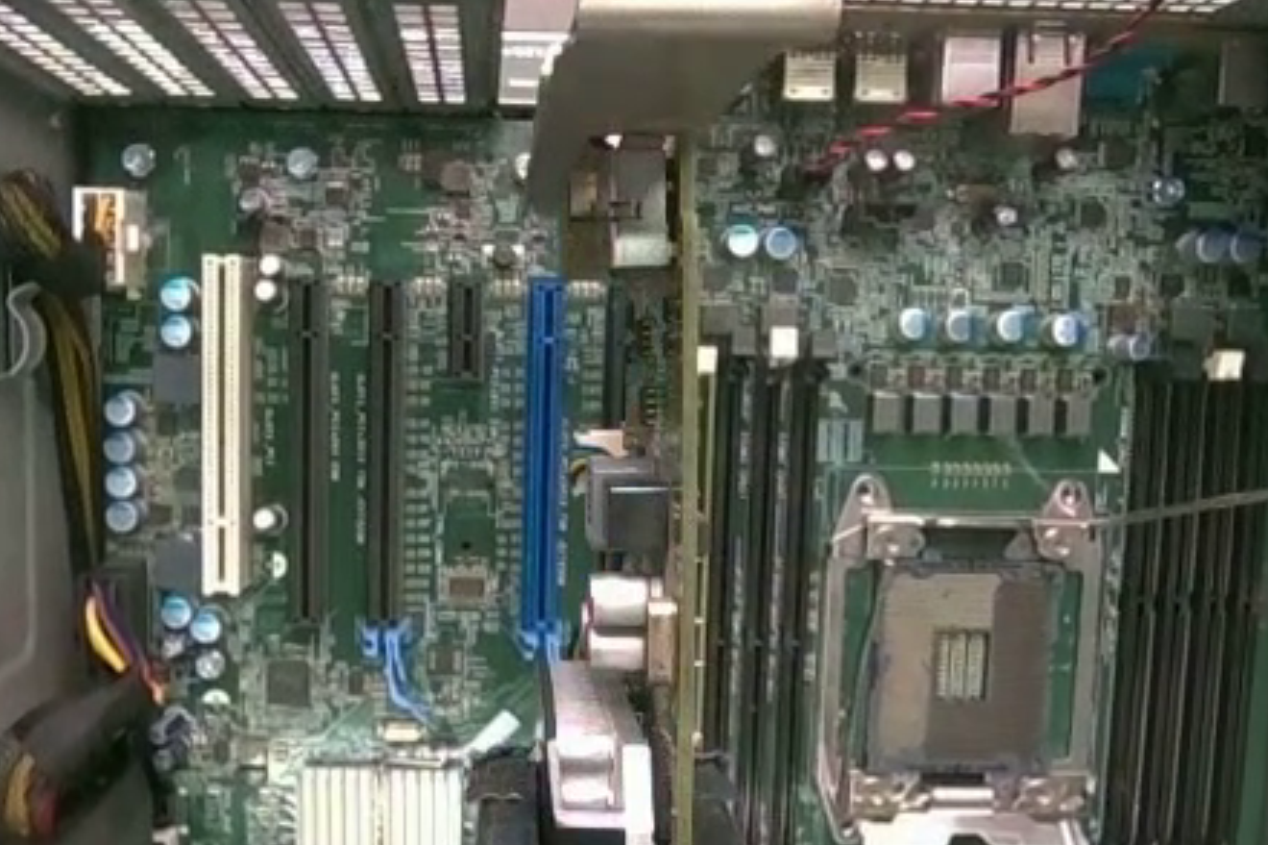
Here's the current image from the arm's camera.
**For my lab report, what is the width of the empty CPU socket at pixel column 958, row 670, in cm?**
5cm

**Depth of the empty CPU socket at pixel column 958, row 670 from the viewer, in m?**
0.31m

